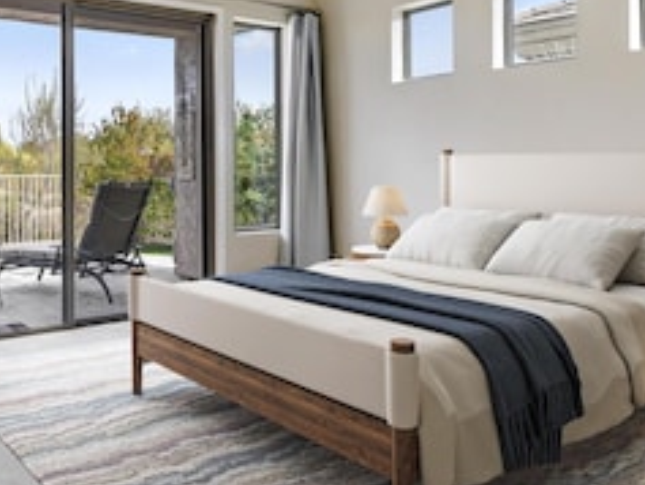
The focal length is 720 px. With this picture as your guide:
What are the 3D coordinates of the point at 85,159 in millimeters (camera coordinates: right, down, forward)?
(-1658, -593, 4820)

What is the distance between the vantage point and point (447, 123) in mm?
4987

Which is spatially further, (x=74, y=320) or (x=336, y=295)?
(x=74, y=320)

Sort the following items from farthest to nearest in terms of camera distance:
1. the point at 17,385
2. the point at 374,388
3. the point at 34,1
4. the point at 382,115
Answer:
the point at 382,115, the point at 34,1, the point at 17,385, the point at 374,388

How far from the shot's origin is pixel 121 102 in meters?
4.99

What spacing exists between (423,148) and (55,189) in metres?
2.58

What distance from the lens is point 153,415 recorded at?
3244 mm

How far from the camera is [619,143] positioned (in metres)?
4.10

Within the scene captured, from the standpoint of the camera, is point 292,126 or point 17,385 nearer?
point 17,385

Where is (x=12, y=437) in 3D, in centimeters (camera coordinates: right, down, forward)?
(-129, 78, 297)

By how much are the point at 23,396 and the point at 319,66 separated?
356 centimetres

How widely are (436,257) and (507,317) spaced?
1451 mm

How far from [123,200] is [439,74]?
2394 mm

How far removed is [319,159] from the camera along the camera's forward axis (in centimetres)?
580

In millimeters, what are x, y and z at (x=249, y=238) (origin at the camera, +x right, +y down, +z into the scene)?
(-611, -63, 5721)

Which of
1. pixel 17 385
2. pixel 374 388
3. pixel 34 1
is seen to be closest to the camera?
pixel 374 388

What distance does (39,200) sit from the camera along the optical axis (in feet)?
15.4

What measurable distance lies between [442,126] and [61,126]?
262 centimetres

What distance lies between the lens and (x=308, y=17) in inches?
225

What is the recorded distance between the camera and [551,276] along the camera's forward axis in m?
3.52

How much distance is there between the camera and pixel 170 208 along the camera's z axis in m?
5.36

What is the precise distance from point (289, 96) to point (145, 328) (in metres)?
2.85
